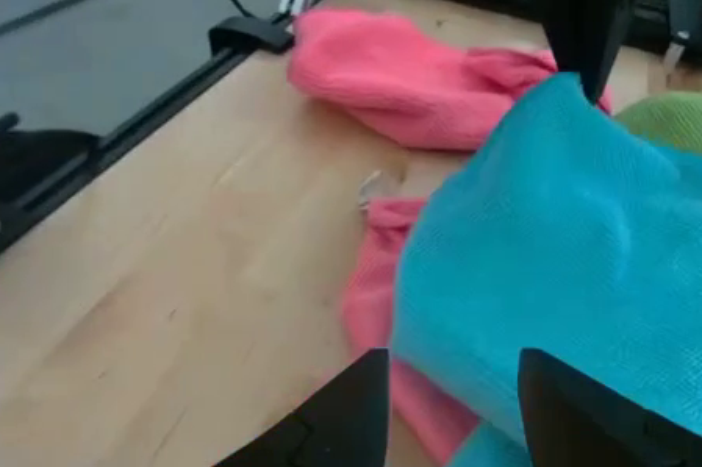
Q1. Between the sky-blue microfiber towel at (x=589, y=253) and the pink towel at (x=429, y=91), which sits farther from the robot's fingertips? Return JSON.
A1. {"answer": "pink towel"}

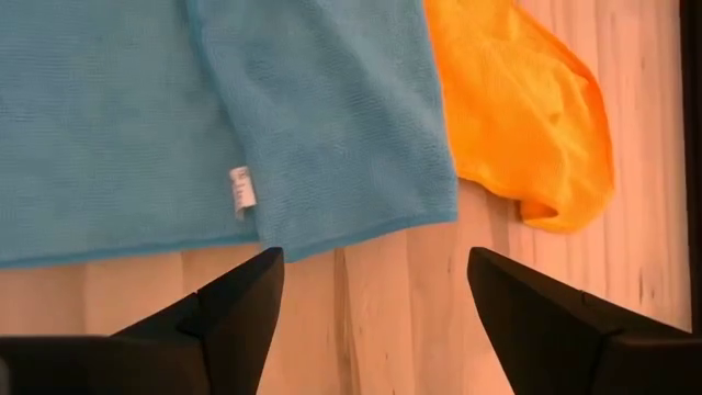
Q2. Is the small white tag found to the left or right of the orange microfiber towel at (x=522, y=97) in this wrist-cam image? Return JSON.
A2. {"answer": "left"}

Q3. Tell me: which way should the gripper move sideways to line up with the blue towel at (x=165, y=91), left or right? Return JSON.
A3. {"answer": "left"}

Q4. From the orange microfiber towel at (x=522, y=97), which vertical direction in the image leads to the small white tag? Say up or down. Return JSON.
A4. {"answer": "down"}

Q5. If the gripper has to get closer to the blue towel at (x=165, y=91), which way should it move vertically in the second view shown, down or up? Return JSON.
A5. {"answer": "up"}

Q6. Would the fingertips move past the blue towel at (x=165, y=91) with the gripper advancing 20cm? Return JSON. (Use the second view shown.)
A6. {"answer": true}

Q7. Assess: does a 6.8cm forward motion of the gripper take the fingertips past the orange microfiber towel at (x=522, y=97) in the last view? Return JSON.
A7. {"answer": false}

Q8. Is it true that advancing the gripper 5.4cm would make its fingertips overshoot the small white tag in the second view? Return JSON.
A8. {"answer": false}

